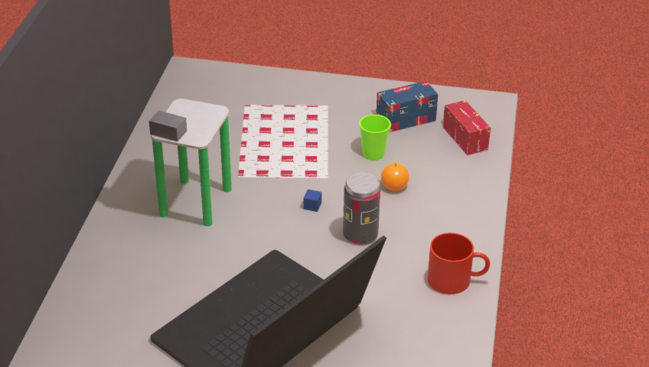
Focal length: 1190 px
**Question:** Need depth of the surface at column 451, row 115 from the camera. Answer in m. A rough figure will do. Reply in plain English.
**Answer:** The z-distance from the camera to the surface at column 451, row 115 is 2.9 metres.

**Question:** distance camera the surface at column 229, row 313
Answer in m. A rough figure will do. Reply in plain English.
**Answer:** In this image, the depth of the surface at column 229, row 313 is roughly 2.4 metres.

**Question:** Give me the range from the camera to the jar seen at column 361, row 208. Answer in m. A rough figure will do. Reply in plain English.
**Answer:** The depth at the jar seen at column 361, row 208 is 2.5 metres.

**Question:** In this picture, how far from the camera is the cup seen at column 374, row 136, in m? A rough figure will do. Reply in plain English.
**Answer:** The camera is separated from the cup seen at column 374, row 136 by 2.8 metres.

